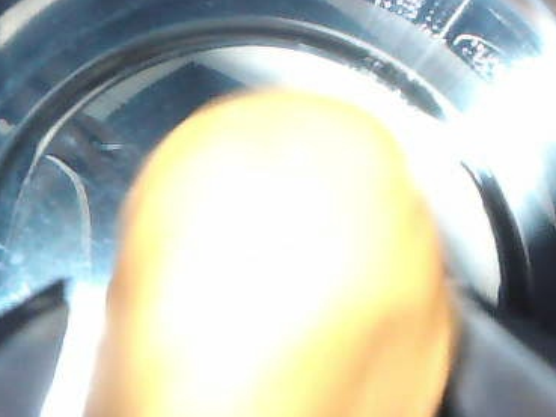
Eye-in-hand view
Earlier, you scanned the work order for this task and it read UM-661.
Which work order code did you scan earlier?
UM-661
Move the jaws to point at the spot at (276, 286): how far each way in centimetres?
Right 0.3 centimetres, then up 2.2 centimetres
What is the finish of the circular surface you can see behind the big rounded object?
Shiny, with bright reflections
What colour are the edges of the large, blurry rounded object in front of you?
Its edges are orange.
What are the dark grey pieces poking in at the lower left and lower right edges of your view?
Your gripper's fingers
